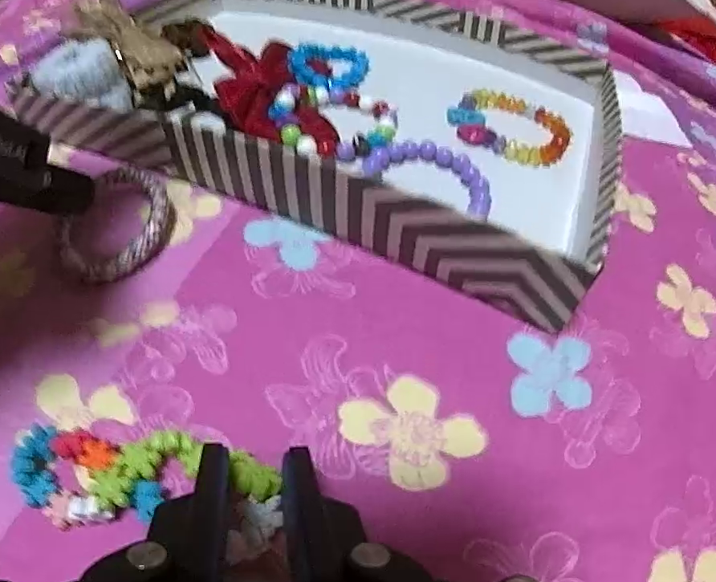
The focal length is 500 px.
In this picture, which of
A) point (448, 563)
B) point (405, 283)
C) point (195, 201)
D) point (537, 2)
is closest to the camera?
point (448, 563)

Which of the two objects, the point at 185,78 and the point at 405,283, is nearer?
the point at 405,283

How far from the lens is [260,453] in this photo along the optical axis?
0.462ft

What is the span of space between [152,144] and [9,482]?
0.160 metres

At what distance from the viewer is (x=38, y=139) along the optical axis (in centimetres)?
11.8

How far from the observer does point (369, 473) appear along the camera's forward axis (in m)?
0.141

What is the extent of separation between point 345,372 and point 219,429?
0.149 feet

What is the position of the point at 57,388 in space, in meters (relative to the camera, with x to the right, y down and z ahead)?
(-0.105, 0.034, 0.147)

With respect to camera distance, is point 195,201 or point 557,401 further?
point 195,201

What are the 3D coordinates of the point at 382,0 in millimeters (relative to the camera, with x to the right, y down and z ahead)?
(30, -220, 329)

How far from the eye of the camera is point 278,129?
230 mm

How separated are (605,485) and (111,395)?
17.2 centimetres

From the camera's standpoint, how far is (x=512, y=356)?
0.565ft

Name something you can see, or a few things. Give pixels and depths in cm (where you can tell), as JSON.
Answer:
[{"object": "box", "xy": [390, 218], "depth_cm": 17.8}, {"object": "colourful spiky bead bracelet", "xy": [100, 474]}, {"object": "pink flowered cloth", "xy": [511, 428], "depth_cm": 15.4}]

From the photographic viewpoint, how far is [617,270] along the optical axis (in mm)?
208

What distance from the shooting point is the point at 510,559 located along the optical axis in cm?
12.6

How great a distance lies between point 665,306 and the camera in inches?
7.76

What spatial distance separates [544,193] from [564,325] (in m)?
0.082
